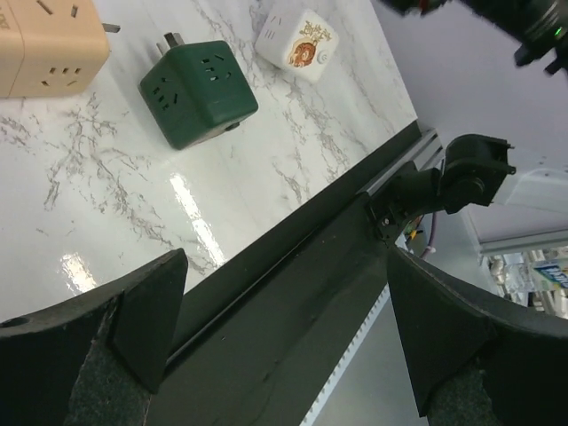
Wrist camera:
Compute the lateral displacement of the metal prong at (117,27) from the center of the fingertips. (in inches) 5 in to the left
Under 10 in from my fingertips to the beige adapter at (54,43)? yes
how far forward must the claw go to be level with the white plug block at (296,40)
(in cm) around 25 cm
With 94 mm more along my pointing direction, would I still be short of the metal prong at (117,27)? yes
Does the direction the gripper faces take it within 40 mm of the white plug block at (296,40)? yes
